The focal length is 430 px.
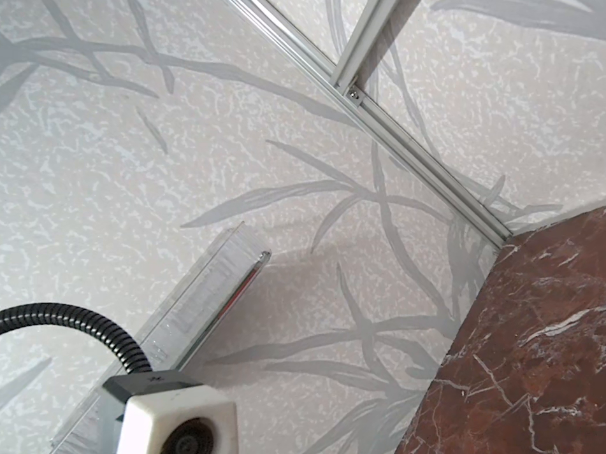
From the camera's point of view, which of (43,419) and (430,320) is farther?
(430,320)

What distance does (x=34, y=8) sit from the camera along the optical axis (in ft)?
2.37

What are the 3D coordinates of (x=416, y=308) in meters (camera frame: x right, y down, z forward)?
(0.205, 0.138, 0.737)

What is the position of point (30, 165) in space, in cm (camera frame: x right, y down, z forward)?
(-36.2, -7.0, 67.4)

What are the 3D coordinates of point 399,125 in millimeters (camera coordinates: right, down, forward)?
(176, -165, 772)

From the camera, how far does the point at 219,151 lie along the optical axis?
0.73 metres

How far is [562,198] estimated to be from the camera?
2.082 feet

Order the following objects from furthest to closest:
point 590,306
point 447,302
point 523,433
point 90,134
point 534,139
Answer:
1. point 447,302
2. point 90,134
3. point 534,139
4. point 590,306
5. point 523,433

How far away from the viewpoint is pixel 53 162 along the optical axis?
2.230 ft

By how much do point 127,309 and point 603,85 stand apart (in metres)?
0.68

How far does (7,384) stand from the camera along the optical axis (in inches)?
23.94

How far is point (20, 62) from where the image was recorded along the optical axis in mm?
702

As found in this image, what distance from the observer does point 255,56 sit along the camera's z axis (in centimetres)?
77.6

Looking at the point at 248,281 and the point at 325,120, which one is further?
the point at 325,120

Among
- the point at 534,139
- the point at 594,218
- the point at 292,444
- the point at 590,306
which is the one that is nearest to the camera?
the point at 590,306

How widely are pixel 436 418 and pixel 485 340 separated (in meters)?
0.13

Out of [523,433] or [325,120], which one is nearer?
[523,433]

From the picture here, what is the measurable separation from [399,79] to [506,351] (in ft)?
1.39

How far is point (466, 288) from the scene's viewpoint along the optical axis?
2.494 ft

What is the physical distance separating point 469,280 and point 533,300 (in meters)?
0.22

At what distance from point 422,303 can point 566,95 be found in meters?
0.38

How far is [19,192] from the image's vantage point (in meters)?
0.66

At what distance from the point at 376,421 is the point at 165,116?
56.2 cm
